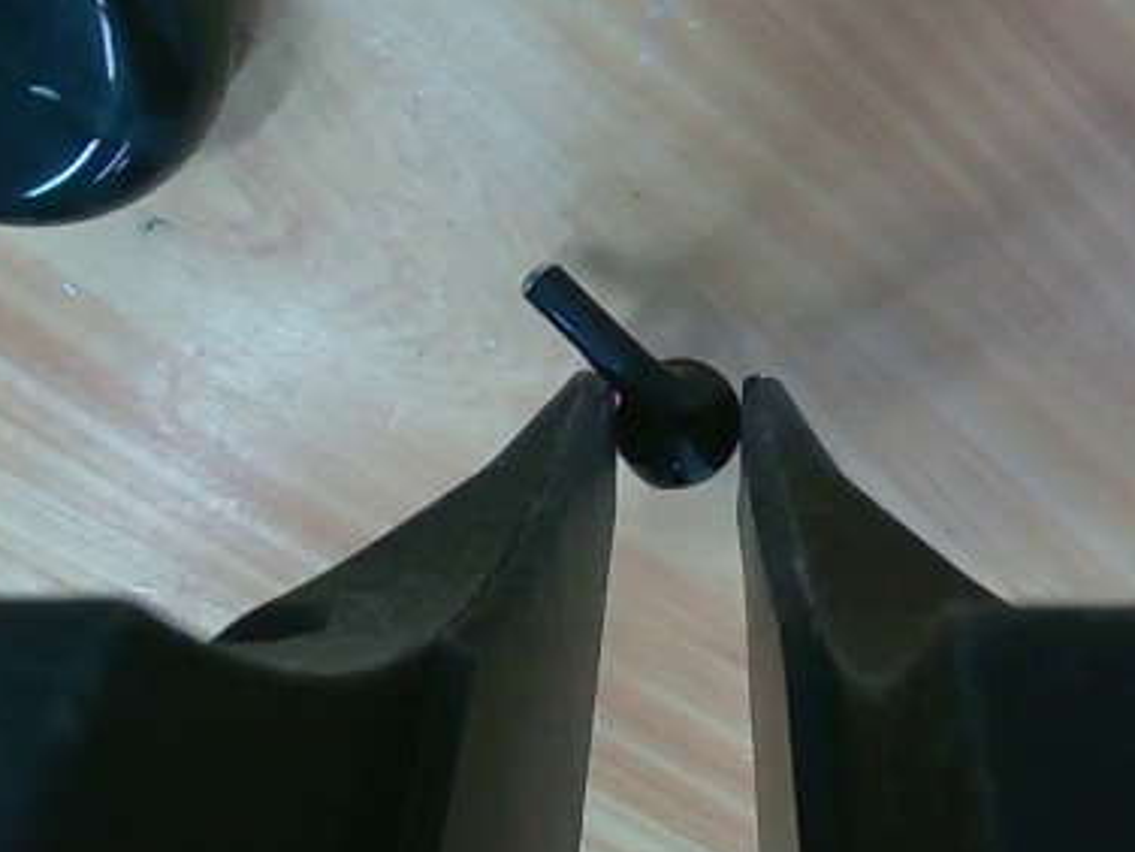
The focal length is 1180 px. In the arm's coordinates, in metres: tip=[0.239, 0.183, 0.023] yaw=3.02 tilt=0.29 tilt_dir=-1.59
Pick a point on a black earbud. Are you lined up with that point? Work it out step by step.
Black earbud: pixel (644, 376)
Where the gripper would land: (676, 406)
Error right in the image ≈ -0.004 m
Error up in the image ≈ 0.006 m
Image right, in the arm's axes = (cos(yaw), sin(yaw)) = (cos(3.02), sin(3.02)) = (-0.993, 0.121)
Image up, in the arm's axes = (-sin(yaw), cos(yaw)) = (-0.121, -0.993)
Move = error right × image right + error up × image up = -0.004 × (-0.993, 0.121) + 0.006 × (-0.121, -0.993) = (0.003, -0.006) m
New position = tip + move = (0.239, 0.183) + (0.003, -0.006) = (0.242, 0.177) m
Distance to move = √(0.003² + (-0.006)²) = 0.007 m
Lined up (within 0.02 m)? 0.007 < 0.02, so yes
